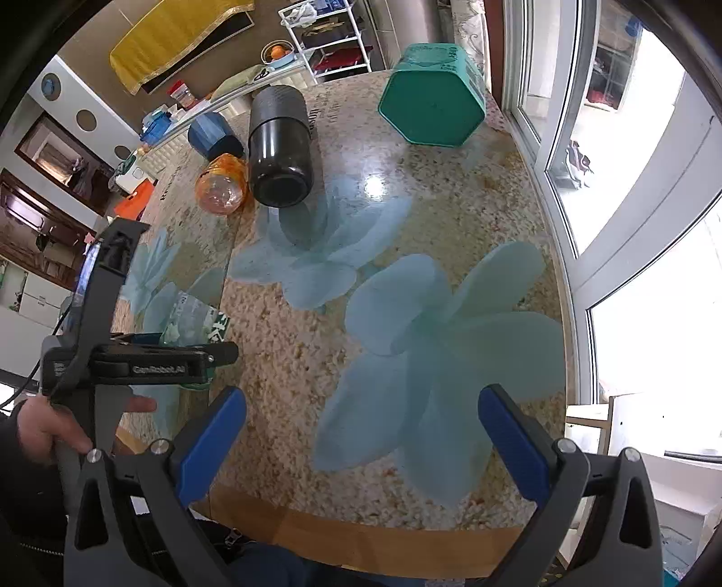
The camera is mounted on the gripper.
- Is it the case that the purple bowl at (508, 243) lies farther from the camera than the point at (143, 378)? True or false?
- No purple bowl in view, so I can't say.
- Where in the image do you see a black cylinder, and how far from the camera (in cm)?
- (280, 144), 23.1 cm
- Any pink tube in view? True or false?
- false
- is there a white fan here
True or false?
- false
